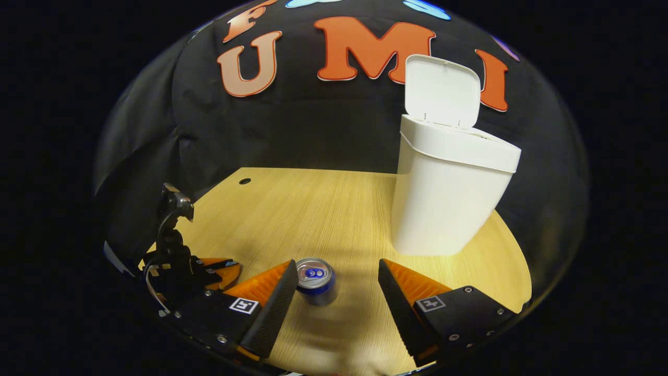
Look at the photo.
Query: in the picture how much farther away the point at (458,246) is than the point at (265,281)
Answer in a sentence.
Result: The point at (458,246) sits 16.6cm further back.
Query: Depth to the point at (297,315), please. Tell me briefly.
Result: Depth: 20.4cm.
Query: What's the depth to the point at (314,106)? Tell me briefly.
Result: Looks like 44.3cm.
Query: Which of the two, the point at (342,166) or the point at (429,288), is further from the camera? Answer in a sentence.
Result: The point at (342,166) is the more distant one.
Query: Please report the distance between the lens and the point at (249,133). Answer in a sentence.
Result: The point at (249,133) sits about 54.2cm away.
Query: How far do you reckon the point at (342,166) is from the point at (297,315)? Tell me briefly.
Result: Estimated: 52.8cm.
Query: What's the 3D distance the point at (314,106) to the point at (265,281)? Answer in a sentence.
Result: It's about 50.5cm.
